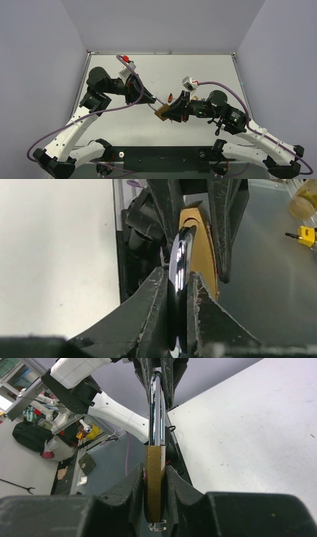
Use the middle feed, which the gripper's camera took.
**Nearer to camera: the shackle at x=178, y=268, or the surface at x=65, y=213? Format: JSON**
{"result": "shackle at x=178, y=268"}

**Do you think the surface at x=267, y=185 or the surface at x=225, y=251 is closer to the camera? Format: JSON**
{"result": "surface at x=225, y=251"}

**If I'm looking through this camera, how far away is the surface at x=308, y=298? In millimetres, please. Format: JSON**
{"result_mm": 751}

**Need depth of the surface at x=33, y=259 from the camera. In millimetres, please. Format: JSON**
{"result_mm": 609}

